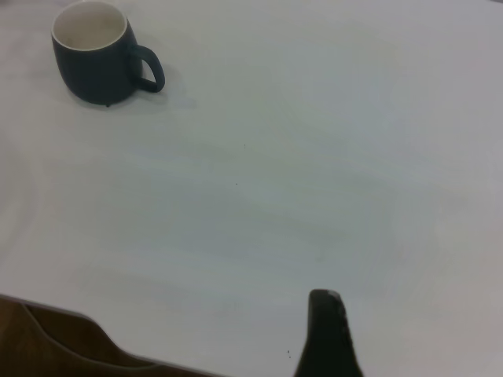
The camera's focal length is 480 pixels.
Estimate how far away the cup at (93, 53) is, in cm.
52.7
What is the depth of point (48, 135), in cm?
55.6
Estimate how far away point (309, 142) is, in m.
0.561
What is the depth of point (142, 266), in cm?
48.2
